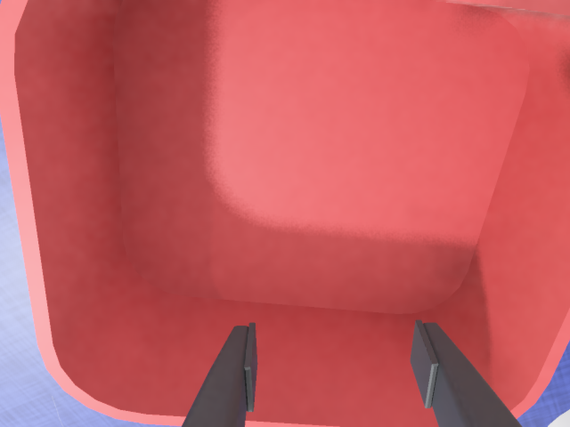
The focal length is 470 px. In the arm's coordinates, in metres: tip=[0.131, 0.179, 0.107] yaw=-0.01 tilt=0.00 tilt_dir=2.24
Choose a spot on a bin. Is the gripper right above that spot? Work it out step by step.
Bin: pixel (319, 190)
Going straight down, the gripper lands at: (314, 180)
Error right in the picture ~ 0.002 m
Error up in the picture ~ -0.005 m
Picture right, in the arm's axes = (cos(yaw), sin(yaw)) = (cos(-0.01), sin(-0.01)) = (1.000, -0.010)
Picture up, in the arm's axes = (-sin(yaw), cos(yaw)) = (0.010, 1.000)
Move = error right * picture right + error up * picture up = 0.002 * (1.000, -0.010) + (-0.005) * (0.010, 1.000) = (0.002, -0.005) m
Target = tip + move = (0.131, 0.179) + (0.002, -0.005) = (0.133, 0.174) m
Length of the move = sqrt(0.002**2 + (-0.005)**2) = 0.005 m
Lined up (within 0.02 m)? 0.005 < 0.02, so yes
